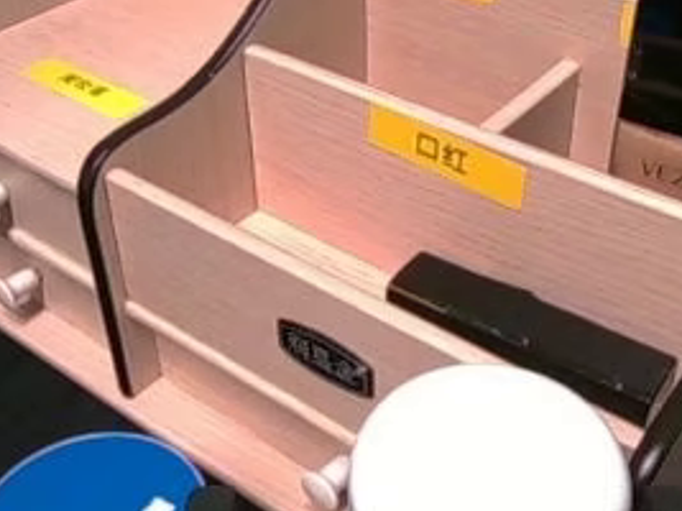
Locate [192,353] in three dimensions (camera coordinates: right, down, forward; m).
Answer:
(-0.042, 0.028, 0.292)

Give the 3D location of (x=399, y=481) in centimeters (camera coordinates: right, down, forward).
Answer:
(0.9, 3.2, 14.5)

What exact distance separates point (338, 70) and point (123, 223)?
0.327 ft

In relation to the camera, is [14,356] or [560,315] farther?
[14,356]

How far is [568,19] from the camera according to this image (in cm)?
29.0

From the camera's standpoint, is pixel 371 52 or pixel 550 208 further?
pixel 371 52

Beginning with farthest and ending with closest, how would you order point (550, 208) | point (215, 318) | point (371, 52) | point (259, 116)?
point (371, 52) > point (259, 116) > point (215, 318) > point (550, 208)

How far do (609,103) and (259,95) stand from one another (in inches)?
4.15

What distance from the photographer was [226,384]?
29.8cm

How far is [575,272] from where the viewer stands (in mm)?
257

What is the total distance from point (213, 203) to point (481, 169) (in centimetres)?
9.4

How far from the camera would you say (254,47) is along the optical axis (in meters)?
0.30

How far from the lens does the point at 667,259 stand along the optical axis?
236mm

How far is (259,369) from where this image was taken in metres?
0.27

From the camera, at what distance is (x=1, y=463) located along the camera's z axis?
31.3 cm

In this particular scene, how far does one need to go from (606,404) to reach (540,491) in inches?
4.50

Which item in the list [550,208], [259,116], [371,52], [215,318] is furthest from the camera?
[371,52]

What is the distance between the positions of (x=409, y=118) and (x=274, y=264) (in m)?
0.06

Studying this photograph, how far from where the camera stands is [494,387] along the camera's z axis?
146mm

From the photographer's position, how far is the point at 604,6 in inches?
11.06

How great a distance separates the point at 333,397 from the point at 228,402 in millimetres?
59

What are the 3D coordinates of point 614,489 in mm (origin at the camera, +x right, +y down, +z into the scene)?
(37, 31, 135)
